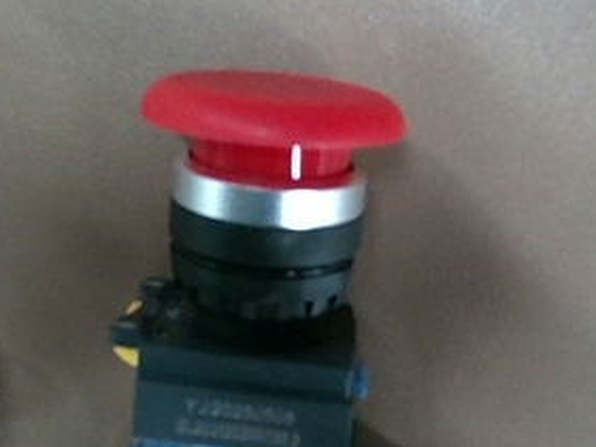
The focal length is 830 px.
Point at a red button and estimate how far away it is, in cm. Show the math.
Position in the image: (282, 130)
Edge pixels: (147, 120), (399, 138)
Size in the image = √((399 − 147)² + (138 − 120)²) = 253 px
True size ≈ 3.7 cm
Depth = focal length × true size ÷ size in the image = 830 × 3.7 ÷ 253 = 12.1 cm
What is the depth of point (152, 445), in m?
0.13
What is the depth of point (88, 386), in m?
0.15
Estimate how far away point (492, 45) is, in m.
0.14
